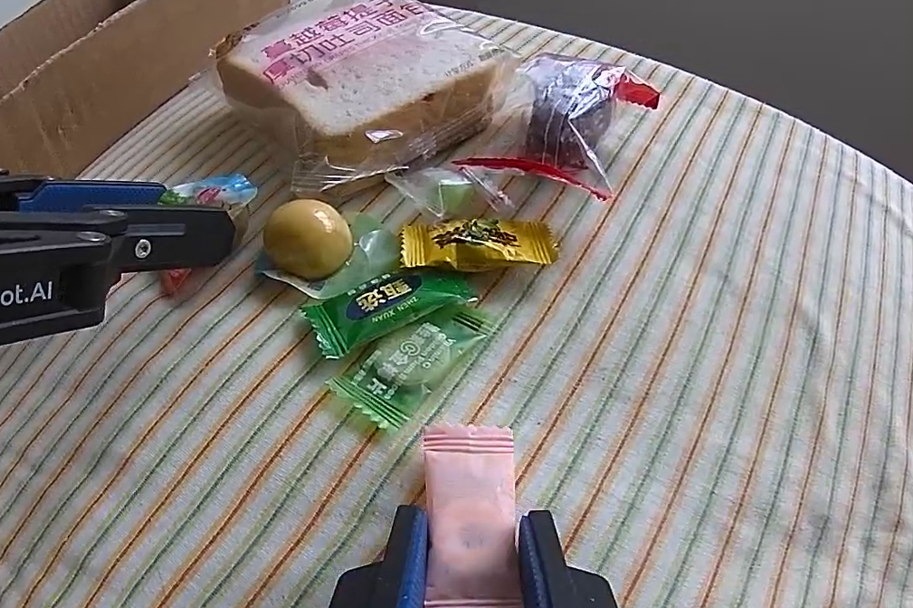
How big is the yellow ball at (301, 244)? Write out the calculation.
Actual span: about 2.5 cm
Edges: (278, 268), (336, 210)
Span in the image = sqrt((336 - 278)^2 + (268 - 210)^2) = 82 px
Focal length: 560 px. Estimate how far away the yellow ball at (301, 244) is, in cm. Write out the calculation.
Distance = focal length * actual span / span in the image = 560 * 2.5 / 82 = 17.1 cm
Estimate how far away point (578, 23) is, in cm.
60.7
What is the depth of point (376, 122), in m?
0.168
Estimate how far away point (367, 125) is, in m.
0.167
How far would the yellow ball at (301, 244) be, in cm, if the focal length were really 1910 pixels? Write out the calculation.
Distance = focal length * actual span / span in the image = 1910 * 2.5 / 82 = 58.2 cm
